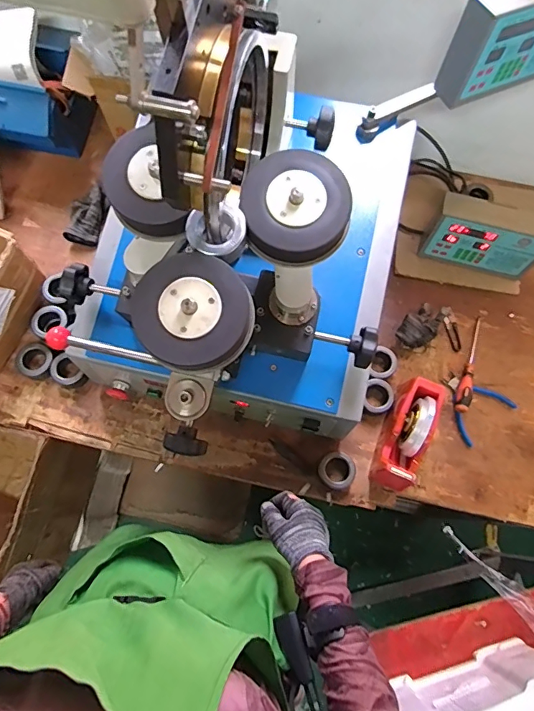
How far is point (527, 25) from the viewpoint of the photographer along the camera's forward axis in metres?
0.659

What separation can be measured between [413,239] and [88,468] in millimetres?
957

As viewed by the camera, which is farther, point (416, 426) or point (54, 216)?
point (54, 216)

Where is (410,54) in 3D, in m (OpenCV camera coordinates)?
(0.275, -0.576, 0.853)

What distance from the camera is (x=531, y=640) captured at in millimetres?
716

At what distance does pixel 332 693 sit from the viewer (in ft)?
1.461

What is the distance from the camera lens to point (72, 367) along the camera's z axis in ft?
2.945

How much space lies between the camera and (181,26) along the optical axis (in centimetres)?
39.0

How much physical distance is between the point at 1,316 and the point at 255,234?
566 mm

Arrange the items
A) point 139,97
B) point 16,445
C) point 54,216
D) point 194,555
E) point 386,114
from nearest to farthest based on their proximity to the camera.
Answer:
point 139,97 < point 194,555 < point 386,114 < point 54,216 < point 16,445

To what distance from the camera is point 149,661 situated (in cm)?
31.5

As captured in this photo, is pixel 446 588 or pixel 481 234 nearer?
pixel 481 234

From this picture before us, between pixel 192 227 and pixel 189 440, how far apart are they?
11.51 inches

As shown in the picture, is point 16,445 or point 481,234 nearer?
point 481,234

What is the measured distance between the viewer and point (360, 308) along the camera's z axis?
0.734m

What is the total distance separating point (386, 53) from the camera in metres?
0.866

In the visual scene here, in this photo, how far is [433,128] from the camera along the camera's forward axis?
927 millimetres

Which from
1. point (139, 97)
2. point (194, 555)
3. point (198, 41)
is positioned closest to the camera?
point (139, 97)

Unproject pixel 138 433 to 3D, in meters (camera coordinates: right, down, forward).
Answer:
(-0.250, 0.153, 0.870)

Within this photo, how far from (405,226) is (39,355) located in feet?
2.747

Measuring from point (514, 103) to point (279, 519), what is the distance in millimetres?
903

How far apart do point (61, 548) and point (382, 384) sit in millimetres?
833

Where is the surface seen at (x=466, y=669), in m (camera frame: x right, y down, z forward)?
(0.314, 0.495, 0.703)
